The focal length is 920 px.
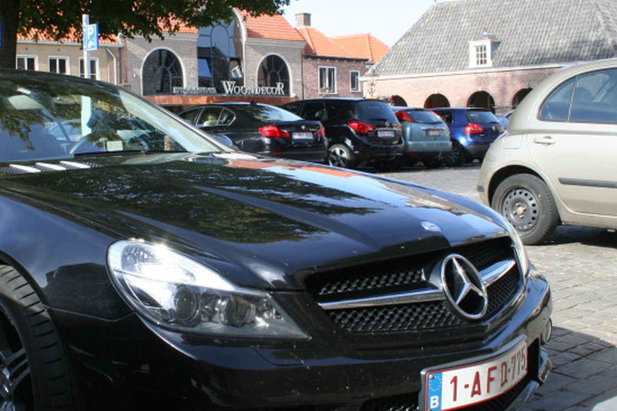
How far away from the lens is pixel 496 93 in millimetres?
56360

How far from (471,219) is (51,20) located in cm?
1777

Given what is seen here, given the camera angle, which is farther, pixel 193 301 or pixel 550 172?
pixel 550 172

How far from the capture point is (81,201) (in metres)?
2.98

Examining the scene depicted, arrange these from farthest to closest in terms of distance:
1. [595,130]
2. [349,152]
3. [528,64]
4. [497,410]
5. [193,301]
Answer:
[528,64] > [349,152] > [595,130] > [497,410] > [193,301]

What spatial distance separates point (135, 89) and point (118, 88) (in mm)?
46065

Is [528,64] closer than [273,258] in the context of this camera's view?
No

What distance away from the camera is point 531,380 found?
11.0 ft

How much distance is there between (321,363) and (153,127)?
2126 mm

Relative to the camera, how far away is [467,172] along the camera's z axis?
2047cm

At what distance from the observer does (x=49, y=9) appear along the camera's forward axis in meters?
18.9

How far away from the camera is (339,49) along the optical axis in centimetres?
6797

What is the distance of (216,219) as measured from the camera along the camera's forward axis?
9.47 feet

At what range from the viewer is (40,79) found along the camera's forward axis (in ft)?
14.1

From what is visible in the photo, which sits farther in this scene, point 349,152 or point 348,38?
point 348,38

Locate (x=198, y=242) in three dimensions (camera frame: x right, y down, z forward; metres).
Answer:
(-0.32, 0.11, 2.68)

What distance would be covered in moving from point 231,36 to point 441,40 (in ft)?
44.7

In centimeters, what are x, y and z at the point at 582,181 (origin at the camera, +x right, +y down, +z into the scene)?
(223, -20, 771)

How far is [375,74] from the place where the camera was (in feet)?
200

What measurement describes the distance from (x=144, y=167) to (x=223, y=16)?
15960 mm

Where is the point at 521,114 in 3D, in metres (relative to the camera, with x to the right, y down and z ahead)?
(1.88, -0.81, 8.31)

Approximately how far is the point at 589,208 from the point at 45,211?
5.77 metres

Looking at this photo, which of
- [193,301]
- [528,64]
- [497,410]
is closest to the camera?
[193,301]
